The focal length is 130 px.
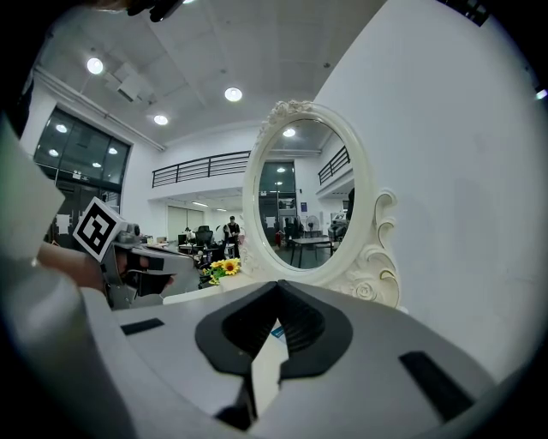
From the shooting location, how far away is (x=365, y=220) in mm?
260

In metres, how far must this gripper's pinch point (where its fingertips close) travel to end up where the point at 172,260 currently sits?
0.16

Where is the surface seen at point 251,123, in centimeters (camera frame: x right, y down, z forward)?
(-90.4, -337.9, 395.3)

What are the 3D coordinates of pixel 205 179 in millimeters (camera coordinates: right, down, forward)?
(-2363, -1296, 3923)

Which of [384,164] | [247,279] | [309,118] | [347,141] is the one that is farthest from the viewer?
[247,279]

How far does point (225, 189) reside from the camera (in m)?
3.98

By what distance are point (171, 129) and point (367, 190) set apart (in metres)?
6.19

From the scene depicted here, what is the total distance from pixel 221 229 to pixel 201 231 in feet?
3.71

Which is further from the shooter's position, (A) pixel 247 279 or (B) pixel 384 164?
(A) pixel 247 279

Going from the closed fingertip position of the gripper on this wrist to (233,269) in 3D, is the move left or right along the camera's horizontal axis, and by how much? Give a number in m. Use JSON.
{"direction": "left", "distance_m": 0.229}

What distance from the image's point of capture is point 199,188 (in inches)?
154.10

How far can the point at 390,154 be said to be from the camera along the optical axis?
0.704 feet

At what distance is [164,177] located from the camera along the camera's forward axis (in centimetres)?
390.4

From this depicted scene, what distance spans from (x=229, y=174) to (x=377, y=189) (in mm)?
4305

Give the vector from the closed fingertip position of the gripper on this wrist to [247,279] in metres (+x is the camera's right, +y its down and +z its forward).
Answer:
(-0.138, 0.242, 0.484)

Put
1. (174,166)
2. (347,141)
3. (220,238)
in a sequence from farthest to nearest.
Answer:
(174,166)
(220,238)
(347,141)

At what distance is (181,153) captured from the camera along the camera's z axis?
3946 millimetres

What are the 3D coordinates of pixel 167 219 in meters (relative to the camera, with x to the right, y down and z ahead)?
(-4.632, 0.059, 4.549)

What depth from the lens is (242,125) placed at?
3.98 metres

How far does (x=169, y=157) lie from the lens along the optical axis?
3.93 metres

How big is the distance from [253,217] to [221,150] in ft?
14.69

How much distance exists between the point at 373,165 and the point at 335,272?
27.6 centimetres

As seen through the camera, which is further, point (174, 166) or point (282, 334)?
point (174, 166)

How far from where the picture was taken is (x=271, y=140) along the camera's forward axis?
53.5cm

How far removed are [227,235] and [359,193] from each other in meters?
2.48

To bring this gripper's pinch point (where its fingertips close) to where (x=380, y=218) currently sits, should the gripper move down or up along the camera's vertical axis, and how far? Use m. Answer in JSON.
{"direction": "up", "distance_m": 0.054}

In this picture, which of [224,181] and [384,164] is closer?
[384,164]
